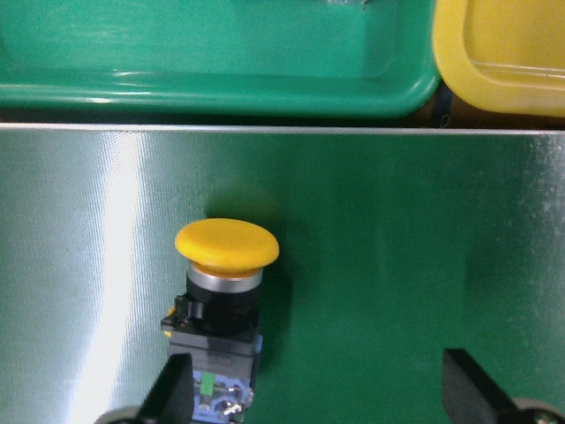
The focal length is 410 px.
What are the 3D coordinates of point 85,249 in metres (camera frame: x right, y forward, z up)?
(-0.086, 0.176, -0.016)

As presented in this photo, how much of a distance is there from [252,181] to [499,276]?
112 millimetres

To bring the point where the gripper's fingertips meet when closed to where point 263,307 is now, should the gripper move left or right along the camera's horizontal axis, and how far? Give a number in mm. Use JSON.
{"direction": "left", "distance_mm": 21}

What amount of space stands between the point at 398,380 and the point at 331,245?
0.072 meters

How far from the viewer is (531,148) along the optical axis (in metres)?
0.163

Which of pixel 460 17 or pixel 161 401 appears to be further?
pixel 460 17

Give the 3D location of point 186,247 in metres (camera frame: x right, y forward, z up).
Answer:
(-0.035, 0.145, -0.013)

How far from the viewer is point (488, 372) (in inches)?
7.31

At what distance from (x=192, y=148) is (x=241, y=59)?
80mm

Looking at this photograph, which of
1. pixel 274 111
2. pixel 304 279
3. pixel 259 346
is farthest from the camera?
pixel 274 111

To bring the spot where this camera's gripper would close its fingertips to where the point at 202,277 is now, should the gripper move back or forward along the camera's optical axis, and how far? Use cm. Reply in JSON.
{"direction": "back", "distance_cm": 1.8}

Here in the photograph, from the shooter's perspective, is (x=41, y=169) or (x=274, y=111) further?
(x=274, y=111)

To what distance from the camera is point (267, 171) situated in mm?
167

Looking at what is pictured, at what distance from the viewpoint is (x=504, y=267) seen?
0.174 m

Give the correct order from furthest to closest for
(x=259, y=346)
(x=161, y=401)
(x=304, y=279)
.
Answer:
1. (x=304, y=279)
2. (x=259, y=346)
3. (x=161, y=401)

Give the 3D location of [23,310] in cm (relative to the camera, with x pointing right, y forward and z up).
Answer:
(-11.7, 18.4, -4.4)

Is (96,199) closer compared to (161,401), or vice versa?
(161,401)

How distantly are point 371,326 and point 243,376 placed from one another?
0.065 m

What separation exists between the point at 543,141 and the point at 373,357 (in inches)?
4.51

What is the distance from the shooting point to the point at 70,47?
21.9cm

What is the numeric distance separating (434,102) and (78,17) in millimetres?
195

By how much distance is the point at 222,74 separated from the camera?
220 mm

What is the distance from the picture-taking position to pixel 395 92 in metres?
0.204

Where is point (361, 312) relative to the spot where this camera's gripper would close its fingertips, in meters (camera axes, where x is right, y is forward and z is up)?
(0.022, 0.020, 0.014)

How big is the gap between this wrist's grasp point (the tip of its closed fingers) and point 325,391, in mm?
39

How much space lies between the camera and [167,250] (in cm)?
17.6

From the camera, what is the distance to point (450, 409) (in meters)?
0.137
